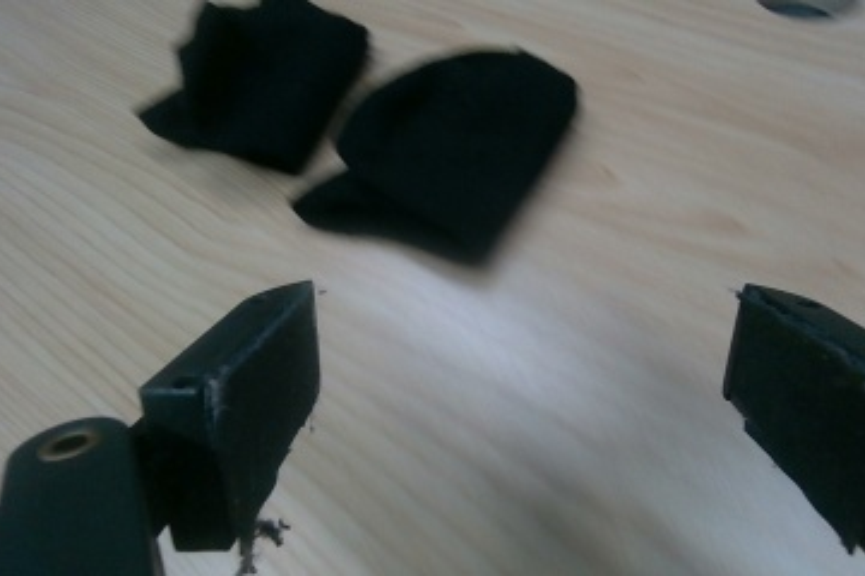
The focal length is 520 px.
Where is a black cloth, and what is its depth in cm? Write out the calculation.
Pixel: (270, 56)
Edge pixels: (190, 40), (327, 119)
Apparent span = √((327 - 190)² + (119 - 40)²) = 158 px
True span ≈ 6.0 cm
Depth = focal length · true span / apparent span = 520 · 6.0 / 158 = 19.7 cm
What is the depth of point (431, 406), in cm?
15.6
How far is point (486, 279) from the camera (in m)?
0.180
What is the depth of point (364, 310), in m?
0.176
